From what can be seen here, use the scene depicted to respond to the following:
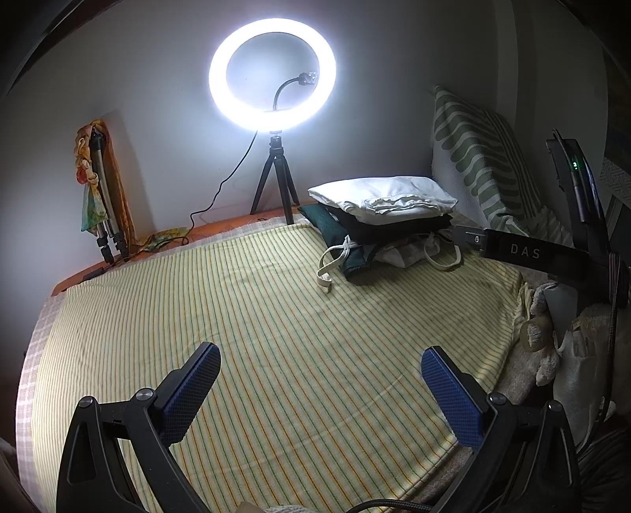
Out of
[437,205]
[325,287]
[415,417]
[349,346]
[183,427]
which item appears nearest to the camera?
[183,427]

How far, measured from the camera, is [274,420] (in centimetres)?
20.9

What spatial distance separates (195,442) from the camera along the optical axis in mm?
177

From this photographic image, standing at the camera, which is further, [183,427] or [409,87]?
[409,87]

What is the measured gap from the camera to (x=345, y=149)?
2.018ft

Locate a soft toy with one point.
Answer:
(546, 336)

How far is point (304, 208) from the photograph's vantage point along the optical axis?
48.7 centimetres

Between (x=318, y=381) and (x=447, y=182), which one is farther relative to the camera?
(x=447, y=182)

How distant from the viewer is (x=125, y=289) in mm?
359

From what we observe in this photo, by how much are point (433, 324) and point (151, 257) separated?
558mm

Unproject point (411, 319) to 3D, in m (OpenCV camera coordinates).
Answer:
(0.129, 0.064, 0.315)

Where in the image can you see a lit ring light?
(272, 77)

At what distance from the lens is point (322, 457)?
177mm

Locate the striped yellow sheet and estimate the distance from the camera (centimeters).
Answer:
[256,315], 32.1 centimeters

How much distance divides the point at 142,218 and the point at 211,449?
21.15 inches

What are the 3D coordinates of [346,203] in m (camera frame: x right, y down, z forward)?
(0.043, -0.107, 0.361)

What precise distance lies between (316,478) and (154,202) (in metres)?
0.61

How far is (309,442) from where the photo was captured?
190 mm

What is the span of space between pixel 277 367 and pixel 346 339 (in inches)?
3.54

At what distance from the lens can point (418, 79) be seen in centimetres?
55.1
